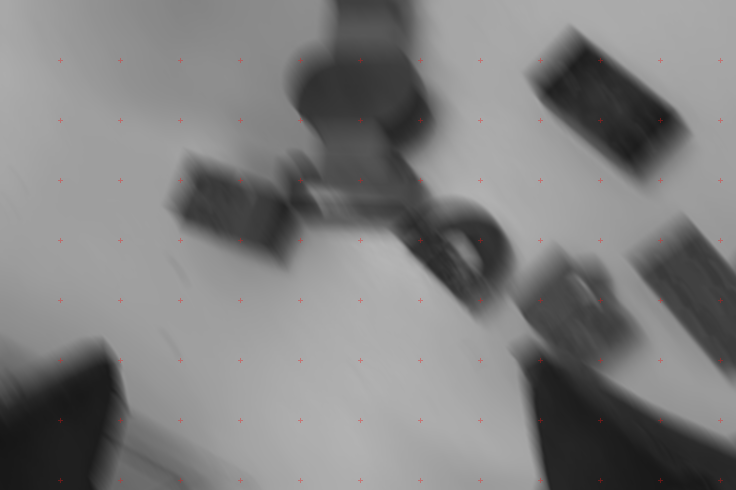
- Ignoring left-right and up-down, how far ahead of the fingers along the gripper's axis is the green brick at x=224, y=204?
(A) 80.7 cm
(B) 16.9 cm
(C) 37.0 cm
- B
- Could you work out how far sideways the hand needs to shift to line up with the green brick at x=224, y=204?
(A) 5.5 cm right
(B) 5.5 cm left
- B
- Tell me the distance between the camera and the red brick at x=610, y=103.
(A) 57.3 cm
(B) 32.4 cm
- B
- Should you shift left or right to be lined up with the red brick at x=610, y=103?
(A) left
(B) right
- B
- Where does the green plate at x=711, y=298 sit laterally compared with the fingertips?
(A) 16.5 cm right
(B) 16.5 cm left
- A
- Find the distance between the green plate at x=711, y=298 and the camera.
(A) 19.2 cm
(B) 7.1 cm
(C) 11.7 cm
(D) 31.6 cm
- D
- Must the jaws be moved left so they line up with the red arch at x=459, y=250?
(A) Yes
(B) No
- B
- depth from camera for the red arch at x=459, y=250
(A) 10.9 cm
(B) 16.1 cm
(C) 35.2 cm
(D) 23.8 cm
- C
